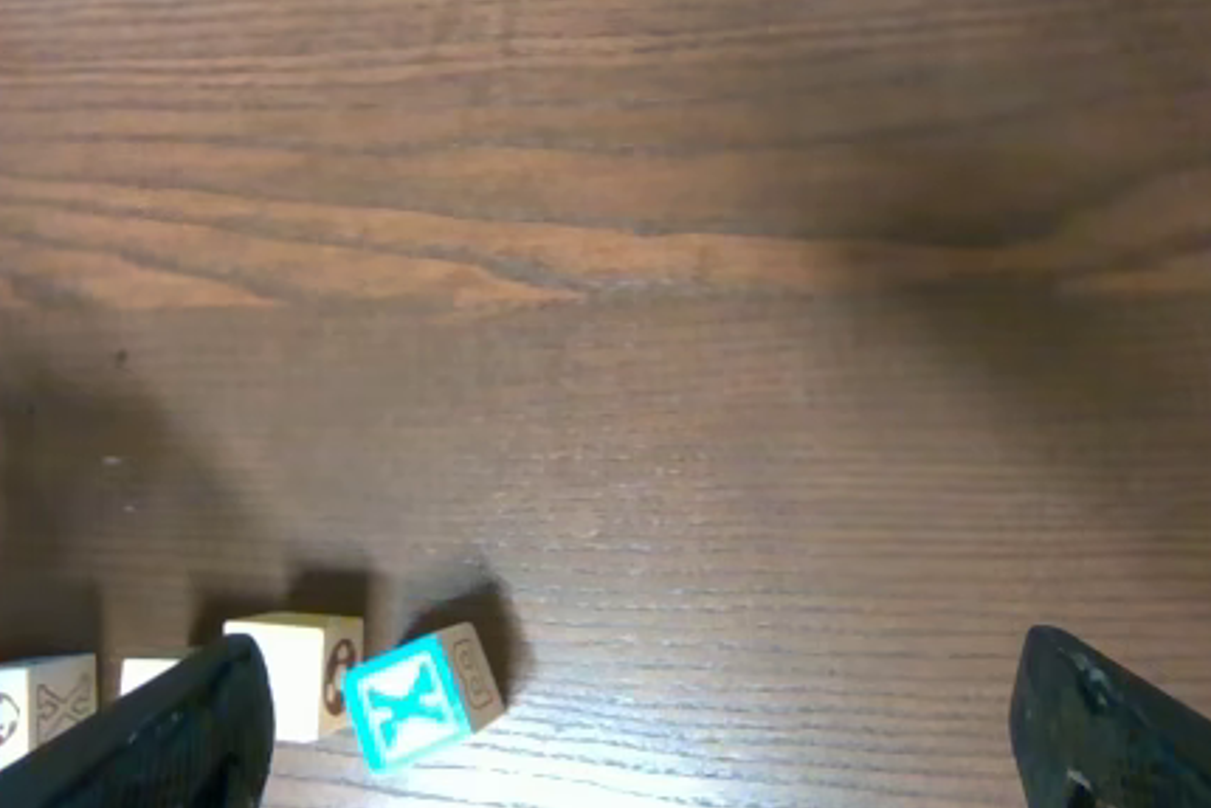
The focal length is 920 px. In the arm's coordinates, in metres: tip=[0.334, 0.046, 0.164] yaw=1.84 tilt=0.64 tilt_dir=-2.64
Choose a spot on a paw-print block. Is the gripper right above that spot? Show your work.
Paw-print block: at (423, 693)
Spot straight below the gripper: (729, 614)
Offset right in the picture ≈ -0.078 m
Offset up in the picture ≈ -0.020 m
Picture right, in the arm's axes = (cos(yaw), sin(yaw)) = (cos(1.84), sin(1.84)) = (-0.266, 0.964)
Picture up, in the arm's axes = (-sin(yaw), cos(yaw)) = (-0.964, -0.266)
Move = offset right × picture right + offset up × picture up = -0.078 × (-0.266, 0.964) + (-0.020) × (-0.964, -0.266) = (0.040, -0.070) m
Goal = tip + move = (0.334, 0.046) + (0.040, -0.070) = (0.374, -0.024) m
Distance to move = √(0.040² + (-0.070)²) = 0.081 m
Lined up (within 0.02 m)? 0.081 ≥ 0.02, so no
